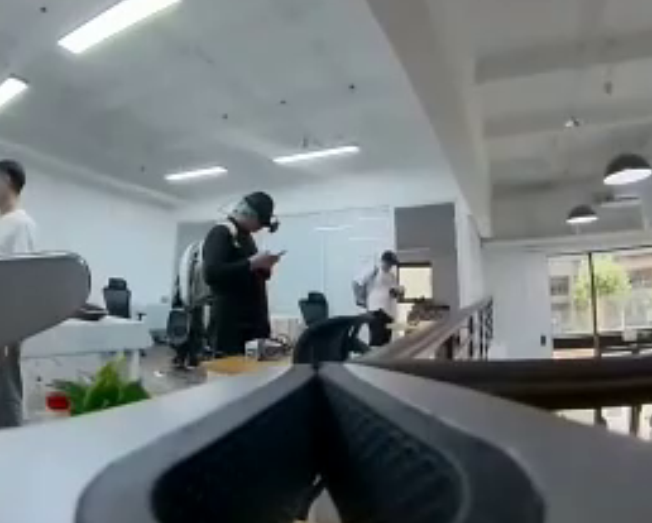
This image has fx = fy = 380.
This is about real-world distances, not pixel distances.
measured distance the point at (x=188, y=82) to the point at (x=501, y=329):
7.7m
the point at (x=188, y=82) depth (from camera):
4.6m
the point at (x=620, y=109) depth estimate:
4.7m
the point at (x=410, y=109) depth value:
5.3m
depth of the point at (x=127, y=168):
6.3m
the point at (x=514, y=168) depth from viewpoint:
6.8m
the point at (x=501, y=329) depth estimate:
8.0m
